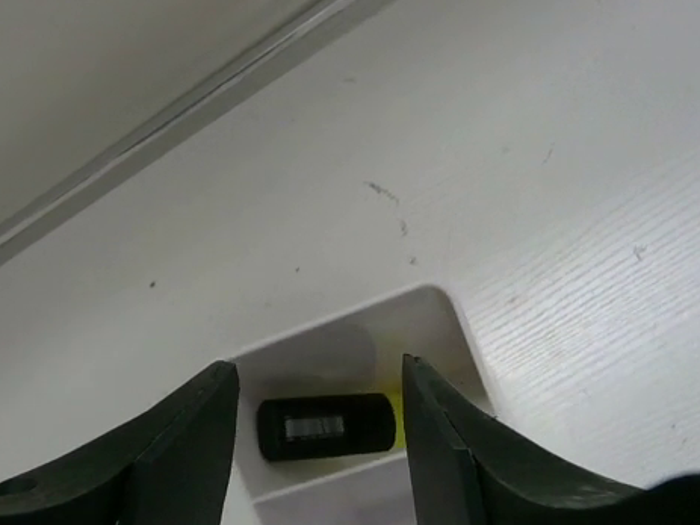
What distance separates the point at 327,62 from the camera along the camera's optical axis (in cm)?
41.1

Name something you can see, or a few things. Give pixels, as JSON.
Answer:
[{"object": "white box", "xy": [451, 324]}]

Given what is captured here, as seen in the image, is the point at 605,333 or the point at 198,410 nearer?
the point at 198,410

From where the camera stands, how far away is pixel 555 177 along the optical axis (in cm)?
33.3

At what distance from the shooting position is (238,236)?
38.8cm

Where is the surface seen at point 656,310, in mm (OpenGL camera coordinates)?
(151, -24, -294)

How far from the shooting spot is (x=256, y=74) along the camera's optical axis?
43.0 centimetres

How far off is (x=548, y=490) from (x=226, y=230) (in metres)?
0.345

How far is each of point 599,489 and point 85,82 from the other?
431 millimetres

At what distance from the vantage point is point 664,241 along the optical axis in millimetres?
304

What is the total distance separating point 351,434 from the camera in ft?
0.772

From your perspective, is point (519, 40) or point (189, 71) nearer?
point (519, 40)

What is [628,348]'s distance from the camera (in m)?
0.293

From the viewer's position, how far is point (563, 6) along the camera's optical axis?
368 millimetres

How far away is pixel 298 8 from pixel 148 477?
1.392ft

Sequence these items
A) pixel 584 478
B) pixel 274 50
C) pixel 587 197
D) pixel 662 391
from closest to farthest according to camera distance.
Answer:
pixel 584 478, pixel 662 391, pixel 587 197, pixel 274 50

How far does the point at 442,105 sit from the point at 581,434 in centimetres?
20.7

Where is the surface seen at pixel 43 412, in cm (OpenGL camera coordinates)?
(-20.7, -10.1, -39.3)
